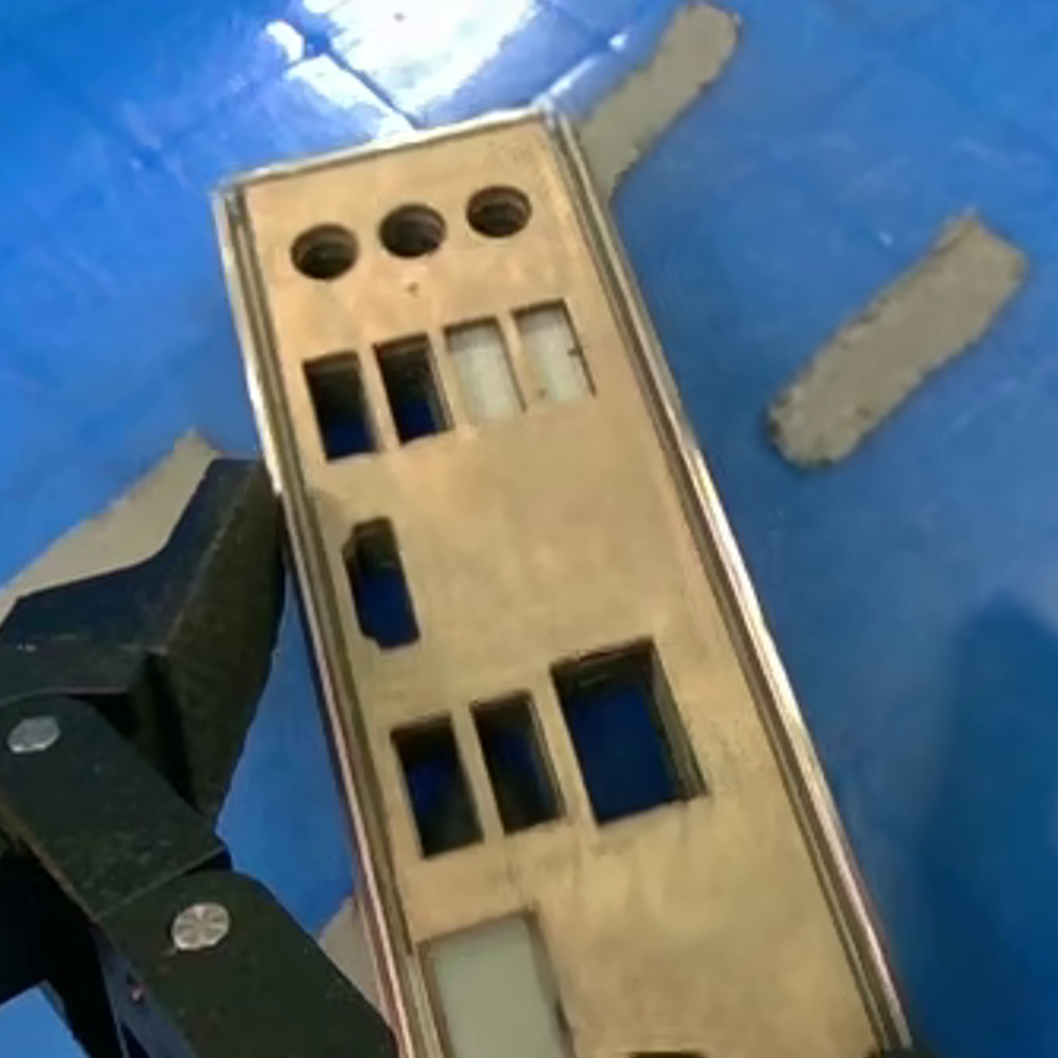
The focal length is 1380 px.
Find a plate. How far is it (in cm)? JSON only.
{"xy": [527, 590], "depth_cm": 14.5}
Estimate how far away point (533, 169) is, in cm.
17.1
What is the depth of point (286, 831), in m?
0.14
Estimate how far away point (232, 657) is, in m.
0.13
